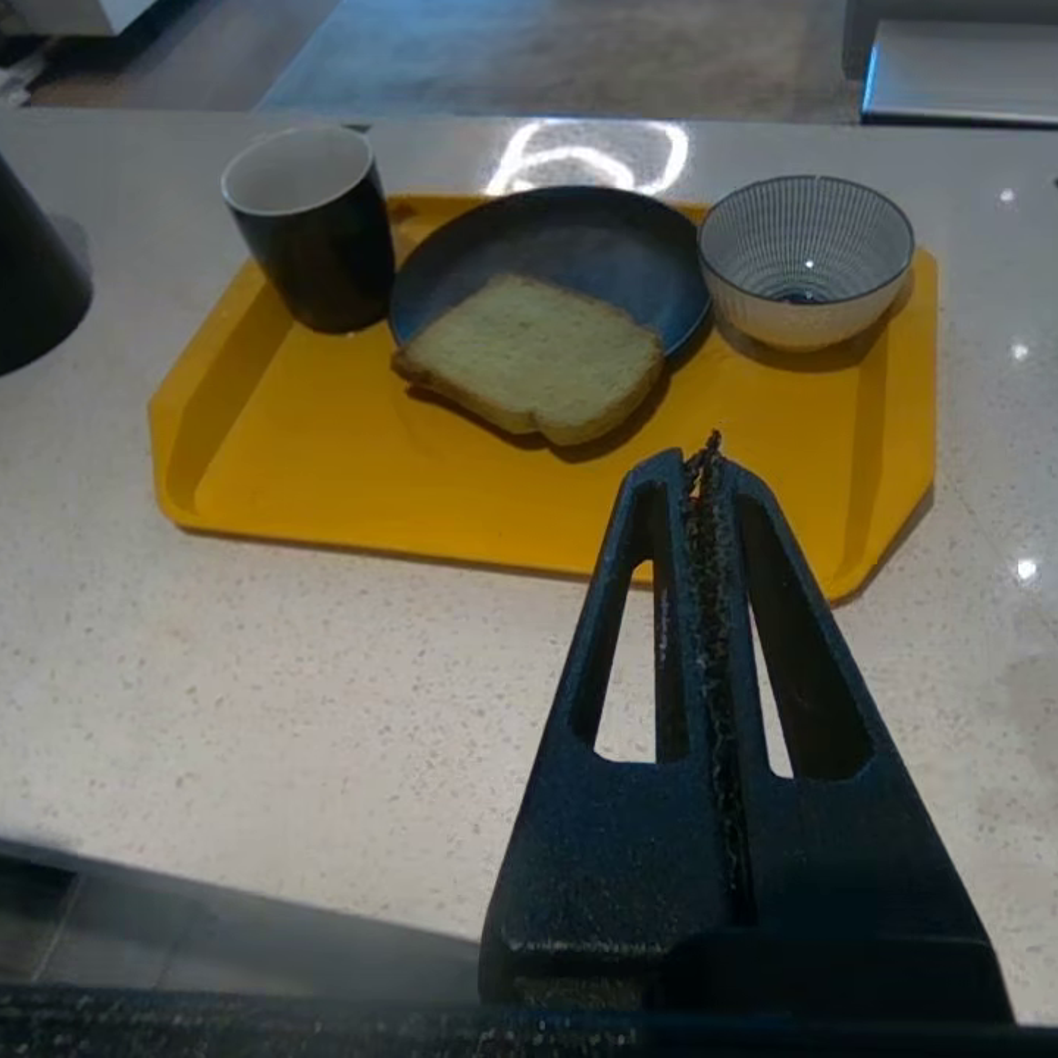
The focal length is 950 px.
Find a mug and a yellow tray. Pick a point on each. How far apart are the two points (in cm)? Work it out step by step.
Mug: at (284, 166), depth ≈ 58.1 cm
Yellow tray: at (304, 453), depth ≈ 54.9 cm
Difference across the image ≈ 18.0 cm
Depth difference = 58.1 - 54.9 = 3.2 cm
Distance = sqrt(difference across the image^2 + depth difference^2) = sqrt(18.0^2 + 3.2^2) = 18.3 cm
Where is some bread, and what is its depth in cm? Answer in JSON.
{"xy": [532, 354], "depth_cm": 53.2}
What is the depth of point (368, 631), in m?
0.471
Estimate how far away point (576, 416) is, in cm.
49.9
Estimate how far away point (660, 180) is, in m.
0.674
